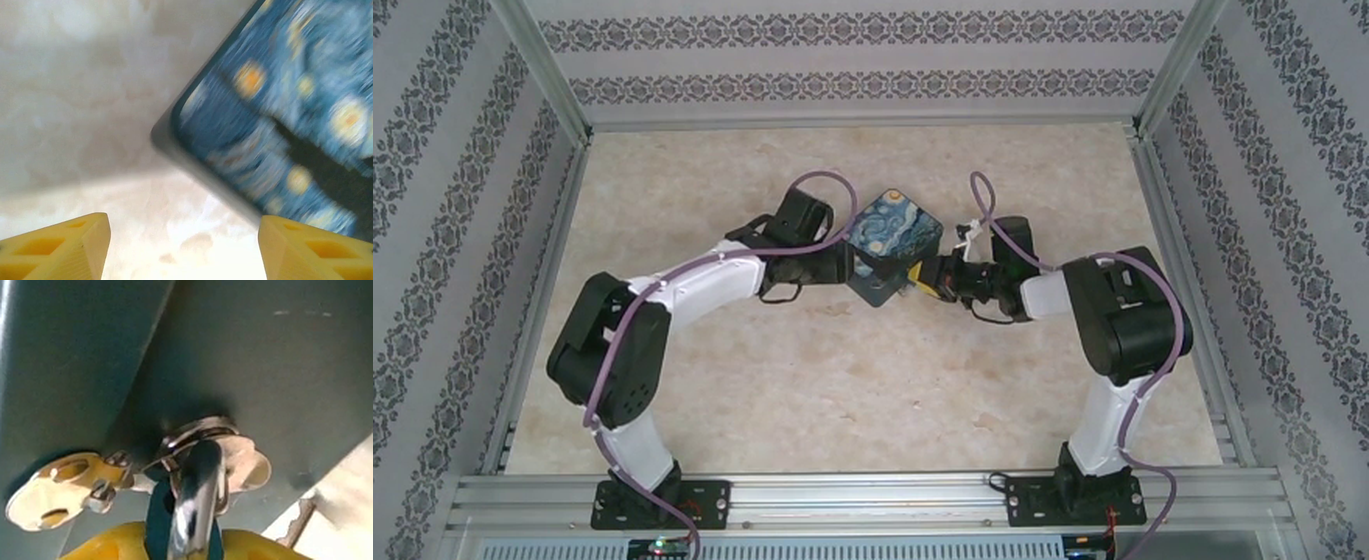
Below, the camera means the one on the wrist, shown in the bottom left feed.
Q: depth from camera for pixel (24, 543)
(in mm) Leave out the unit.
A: 109
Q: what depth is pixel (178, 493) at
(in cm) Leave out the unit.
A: 7.8
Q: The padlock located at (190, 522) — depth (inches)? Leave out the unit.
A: 2.8
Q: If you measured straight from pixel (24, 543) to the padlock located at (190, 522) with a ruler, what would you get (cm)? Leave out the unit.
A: 5.0
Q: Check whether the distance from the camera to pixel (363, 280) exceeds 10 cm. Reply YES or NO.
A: NO
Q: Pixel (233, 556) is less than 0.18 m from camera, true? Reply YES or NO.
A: YES
